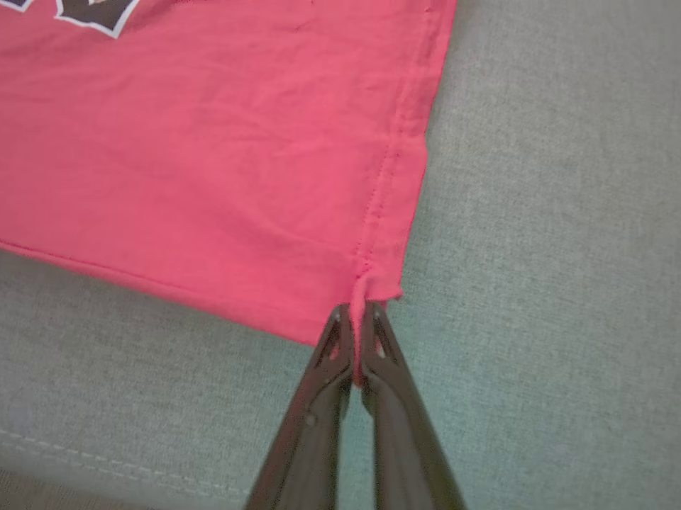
(1) what's the real distance the surface at (86, 457) to the surface at (392, 251)
Measure in millimeters. No need to be exact.
Solution: approximately 160 millimeters
(2) Which is at less depth: the surface at (392, 251) or the surface at (440, 25)?
Solution: the surface at (392, 251)
(3) Give the depth of the surface at (217, 478) relative to the camera. Measure in millimeters. No need to be exact.
Solution: approximately 146 millimeters
(4) Estimate the distance between the camera and the surface at (472, 329). Measure in millimeters. No need to be exact.
Solution: approximately 151 millimeters
(5) Is the surface at (378, 47) less than 300 millimeters out from the lens? (Y/N)
Solution: Y
(6) How far is the surface at (86, 457) from me, looking through this camera, in millimeters? No need to be exact.
Solution: approximately 146 millimeters
(7) How much distance separates the camera from the surface at (217, 124), in millimeters? No need to be exact.
Solution: approximately 155 millimeters
